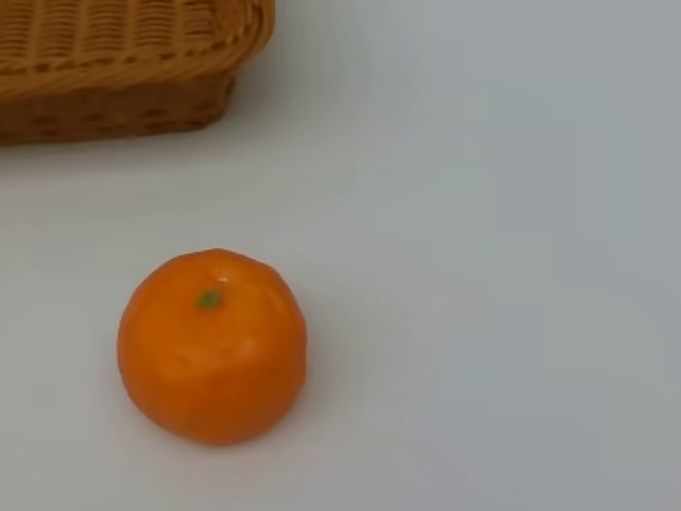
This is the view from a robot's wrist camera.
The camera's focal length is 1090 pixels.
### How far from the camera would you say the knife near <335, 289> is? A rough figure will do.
I can't spot any knife.

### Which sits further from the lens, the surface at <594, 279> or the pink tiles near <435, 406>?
I don't see the pink tiles anywhere in the frame.

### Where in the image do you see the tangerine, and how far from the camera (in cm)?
<212, 345>, 39 centimetres

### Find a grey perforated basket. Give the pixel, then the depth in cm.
This photo doesn't show any grey perforated basket.

